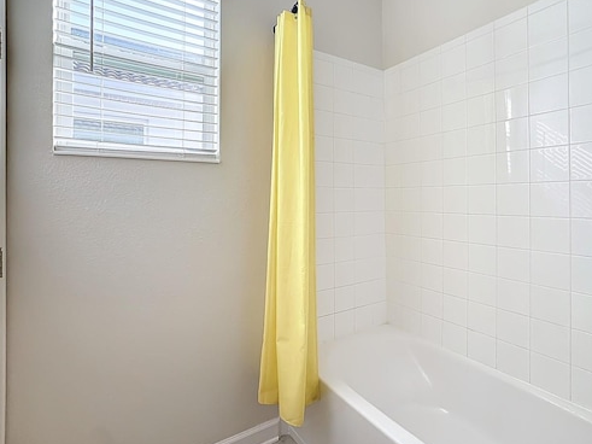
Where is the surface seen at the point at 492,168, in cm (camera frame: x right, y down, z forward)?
(98, -27, 159)

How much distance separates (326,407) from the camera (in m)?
1.65

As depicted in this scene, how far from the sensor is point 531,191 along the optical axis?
145cm

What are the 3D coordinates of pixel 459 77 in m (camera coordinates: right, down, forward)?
(0.89, -0.78, 1.72)

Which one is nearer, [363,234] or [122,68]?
[122,68]

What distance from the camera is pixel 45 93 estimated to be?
1.36m

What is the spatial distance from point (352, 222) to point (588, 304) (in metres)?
1.22

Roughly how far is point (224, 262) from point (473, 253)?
127 cm

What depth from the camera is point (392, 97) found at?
2142 mm

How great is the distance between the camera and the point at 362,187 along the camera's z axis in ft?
7.06

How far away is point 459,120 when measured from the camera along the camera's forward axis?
173 centimetres

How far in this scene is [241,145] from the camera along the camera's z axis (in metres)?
1.75

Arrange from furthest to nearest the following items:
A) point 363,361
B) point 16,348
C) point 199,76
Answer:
point 363,361, point 199,76, point 16,348

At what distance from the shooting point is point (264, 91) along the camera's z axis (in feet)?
5.87

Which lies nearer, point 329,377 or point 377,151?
point 329,377

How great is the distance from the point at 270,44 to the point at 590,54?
1462 mm

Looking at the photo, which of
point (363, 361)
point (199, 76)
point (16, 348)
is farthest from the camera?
point (363, 361)

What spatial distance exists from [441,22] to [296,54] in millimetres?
905

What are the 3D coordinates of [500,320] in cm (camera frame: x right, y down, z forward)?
(101, 48, 161)

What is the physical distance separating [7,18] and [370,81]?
5.80 feet

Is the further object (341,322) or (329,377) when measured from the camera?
(341,322)

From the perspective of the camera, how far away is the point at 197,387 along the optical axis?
172cm

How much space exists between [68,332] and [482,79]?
7.13ft
